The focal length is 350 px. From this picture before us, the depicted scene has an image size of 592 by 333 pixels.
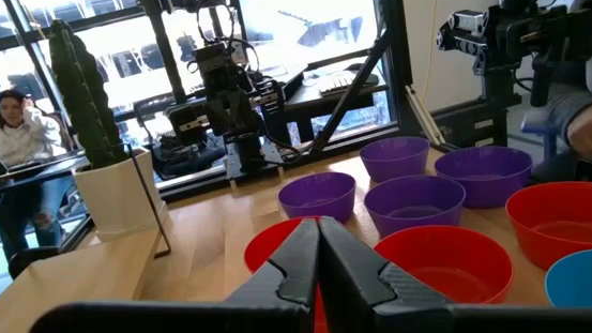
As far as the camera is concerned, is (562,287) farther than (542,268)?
No

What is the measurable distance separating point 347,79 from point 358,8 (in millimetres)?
2222

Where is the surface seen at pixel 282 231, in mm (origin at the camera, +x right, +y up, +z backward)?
(-17, -79, -420)

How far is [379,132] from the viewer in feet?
2.682

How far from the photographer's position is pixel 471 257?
0.347 m

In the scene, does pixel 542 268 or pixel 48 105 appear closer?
pixel 542 268

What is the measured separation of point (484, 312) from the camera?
3.4cm

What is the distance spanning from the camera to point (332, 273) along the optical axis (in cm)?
8.1

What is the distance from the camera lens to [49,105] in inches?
112.48

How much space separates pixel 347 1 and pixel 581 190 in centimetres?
317.1

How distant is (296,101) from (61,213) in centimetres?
212.4

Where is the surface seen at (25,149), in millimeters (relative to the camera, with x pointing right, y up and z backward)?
(-1619, 103, -2002)

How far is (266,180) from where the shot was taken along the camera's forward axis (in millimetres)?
748

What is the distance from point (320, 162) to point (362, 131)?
0.151m

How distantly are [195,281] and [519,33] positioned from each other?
0.736 metres

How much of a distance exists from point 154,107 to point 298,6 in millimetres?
1581

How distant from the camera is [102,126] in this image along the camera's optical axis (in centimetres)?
56.3

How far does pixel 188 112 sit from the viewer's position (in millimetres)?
565

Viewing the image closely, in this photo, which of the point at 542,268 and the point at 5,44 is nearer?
the point at 542,268

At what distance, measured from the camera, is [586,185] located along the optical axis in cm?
37.2

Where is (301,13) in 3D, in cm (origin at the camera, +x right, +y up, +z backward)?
(4.5, 136.4, -310.0)

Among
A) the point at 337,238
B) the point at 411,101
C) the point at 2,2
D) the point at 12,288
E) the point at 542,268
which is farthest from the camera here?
the point at 2,2

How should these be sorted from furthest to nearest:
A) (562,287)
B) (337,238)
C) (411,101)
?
(411,101) > (562,287) > (337,238)
